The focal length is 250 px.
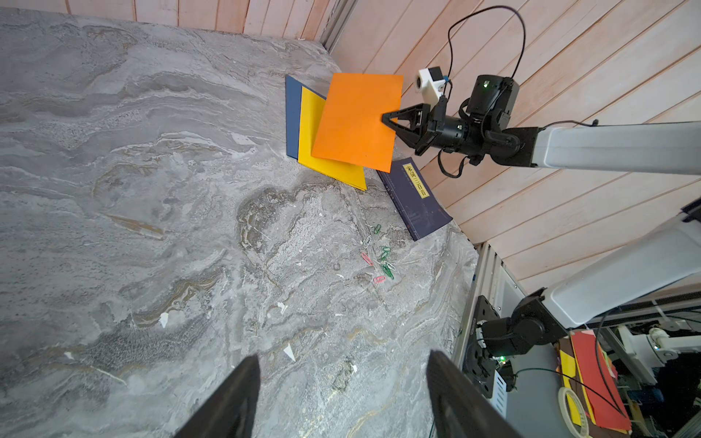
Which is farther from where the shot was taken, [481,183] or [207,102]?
[481,183]

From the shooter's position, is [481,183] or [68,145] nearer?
[68,145]

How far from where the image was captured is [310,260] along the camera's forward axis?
352 millimetres

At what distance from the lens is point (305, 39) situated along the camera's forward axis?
0.643 metres

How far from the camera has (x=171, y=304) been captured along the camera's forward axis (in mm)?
242

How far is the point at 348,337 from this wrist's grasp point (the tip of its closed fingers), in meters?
0.256

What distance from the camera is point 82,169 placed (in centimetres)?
24.8

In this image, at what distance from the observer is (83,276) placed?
0.706 ft

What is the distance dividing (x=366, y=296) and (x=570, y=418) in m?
0.580

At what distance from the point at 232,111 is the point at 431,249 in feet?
1.485

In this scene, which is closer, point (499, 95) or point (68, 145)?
point (68, 145)

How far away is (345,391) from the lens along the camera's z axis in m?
0.300

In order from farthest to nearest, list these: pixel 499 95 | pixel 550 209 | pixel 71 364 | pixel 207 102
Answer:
pixel 550 209 > pixel 499 95 > pixel 207 102 > pixel 71 364

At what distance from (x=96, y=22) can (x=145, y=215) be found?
28.0cm

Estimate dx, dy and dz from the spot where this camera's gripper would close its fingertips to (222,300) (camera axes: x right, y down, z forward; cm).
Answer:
(-13.3, 2.8, 17.2)

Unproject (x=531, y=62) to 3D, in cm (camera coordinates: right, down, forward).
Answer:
(39.9, -32.1, 52.2)

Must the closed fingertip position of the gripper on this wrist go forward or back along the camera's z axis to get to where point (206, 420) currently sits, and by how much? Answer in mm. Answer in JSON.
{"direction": "back", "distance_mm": 32}

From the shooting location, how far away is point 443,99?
42.3 centimetres

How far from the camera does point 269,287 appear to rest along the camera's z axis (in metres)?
0.303

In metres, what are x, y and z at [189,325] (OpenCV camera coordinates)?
(-0.152, 0.094, 0.242)

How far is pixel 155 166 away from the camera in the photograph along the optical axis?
0.949 ft

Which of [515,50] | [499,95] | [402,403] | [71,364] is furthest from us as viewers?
[515,50]

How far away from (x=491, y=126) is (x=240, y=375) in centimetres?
50.2

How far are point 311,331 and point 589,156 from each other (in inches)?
17.74

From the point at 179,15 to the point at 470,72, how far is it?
1.963 ft

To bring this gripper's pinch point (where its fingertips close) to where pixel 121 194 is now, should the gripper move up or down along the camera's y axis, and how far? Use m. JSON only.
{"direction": "up", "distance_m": 0.079}

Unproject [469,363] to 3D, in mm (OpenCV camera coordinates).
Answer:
(222, 231, 435)
